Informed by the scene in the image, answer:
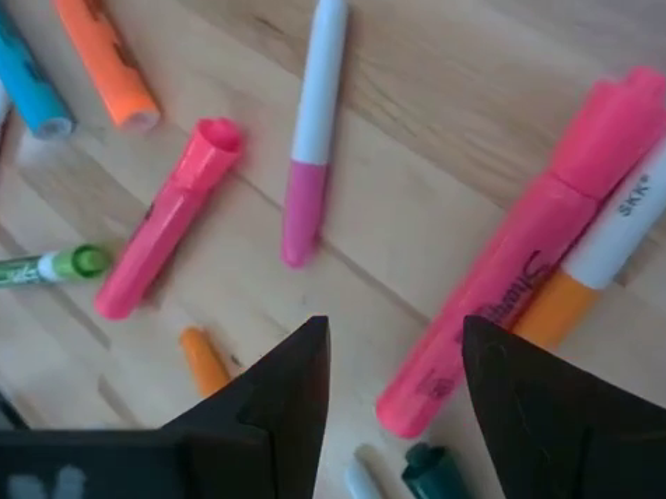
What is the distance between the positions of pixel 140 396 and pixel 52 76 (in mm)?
171

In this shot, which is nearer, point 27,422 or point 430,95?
point 430,95

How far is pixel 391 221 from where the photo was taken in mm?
150

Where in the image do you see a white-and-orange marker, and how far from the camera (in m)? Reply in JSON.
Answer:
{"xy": [631, 208], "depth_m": 0.106}

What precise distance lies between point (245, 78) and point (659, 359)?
0.522 ft

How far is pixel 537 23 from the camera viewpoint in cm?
11.5

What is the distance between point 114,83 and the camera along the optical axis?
18.5 centimetres

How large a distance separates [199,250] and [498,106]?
136mm

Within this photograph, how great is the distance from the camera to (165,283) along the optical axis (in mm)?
219

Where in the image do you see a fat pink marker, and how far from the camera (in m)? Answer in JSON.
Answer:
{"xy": [519, 264], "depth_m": 0.117}

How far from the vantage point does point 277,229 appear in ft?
0.58

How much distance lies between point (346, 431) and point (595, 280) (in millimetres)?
111

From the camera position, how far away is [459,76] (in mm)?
128

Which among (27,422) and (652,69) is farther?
(27,422)

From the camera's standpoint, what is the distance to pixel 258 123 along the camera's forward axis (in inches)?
6.69

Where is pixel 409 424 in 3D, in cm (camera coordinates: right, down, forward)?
(2.4, 5.6, 14.3)

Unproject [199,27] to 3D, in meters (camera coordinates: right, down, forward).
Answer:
(-0.050, -0.084, 0.175)

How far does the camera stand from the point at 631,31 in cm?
10.5

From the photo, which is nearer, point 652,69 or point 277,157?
point 652,69
